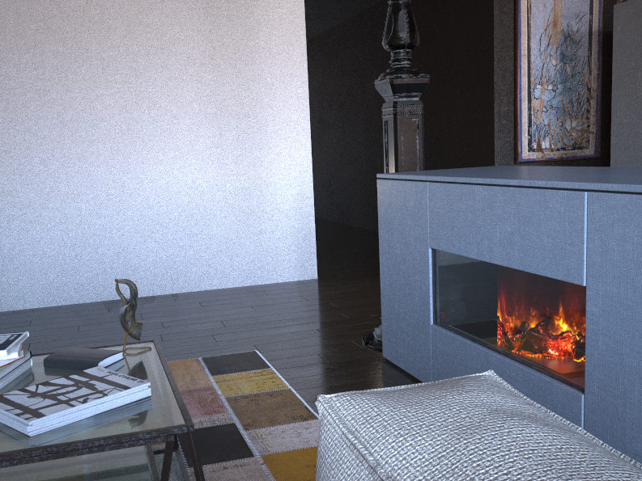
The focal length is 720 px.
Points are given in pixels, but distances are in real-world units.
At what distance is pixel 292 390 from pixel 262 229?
2469 mm

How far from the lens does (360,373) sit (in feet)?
10.1

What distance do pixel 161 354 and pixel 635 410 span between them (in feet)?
4.08

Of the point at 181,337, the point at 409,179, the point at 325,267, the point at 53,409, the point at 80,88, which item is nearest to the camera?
the point at 53,409

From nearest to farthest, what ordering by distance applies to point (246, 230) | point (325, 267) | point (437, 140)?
point (246, 230), point (325, 267), point (437, 140)

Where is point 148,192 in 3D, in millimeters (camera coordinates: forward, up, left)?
(4922, 329, 1189)

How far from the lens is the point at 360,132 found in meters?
8.36

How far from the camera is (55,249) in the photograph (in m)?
4.76

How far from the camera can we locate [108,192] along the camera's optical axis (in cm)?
484

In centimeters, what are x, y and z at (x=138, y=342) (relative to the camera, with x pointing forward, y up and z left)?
(216, -31, 56)

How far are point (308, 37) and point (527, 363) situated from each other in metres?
8.08

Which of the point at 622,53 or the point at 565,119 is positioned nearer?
the point at 622,53

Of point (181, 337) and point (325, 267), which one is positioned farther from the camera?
point (325, 267)

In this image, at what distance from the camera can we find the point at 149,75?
15.9 feet

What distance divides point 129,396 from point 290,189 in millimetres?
3703

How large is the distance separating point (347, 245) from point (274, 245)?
1.97 metres

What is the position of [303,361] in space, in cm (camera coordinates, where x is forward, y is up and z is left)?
(328, -56, 8)

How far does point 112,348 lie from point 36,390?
0.48 meters

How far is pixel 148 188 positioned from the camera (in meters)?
4.92

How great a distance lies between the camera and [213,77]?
196 inches

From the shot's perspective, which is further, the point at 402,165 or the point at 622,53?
the point at 622,53

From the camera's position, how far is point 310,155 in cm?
526

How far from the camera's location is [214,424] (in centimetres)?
253
